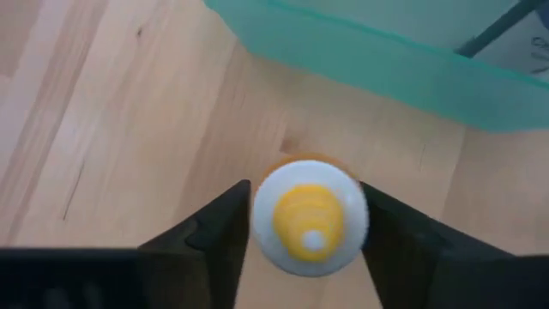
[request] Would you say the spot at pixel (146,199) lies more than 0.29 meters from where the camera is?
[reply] no
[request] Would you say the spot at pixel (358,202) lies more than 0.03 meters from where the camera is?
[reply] yes
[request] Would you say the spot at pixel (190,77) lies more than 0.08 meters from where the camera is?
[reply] yes
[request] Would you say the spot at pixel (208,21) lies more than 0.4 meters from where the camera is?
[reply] no
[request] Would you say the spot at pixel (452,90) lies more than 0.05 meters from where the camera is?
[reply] yes
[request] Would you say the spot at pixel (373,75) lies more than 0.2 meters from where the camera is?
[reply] no
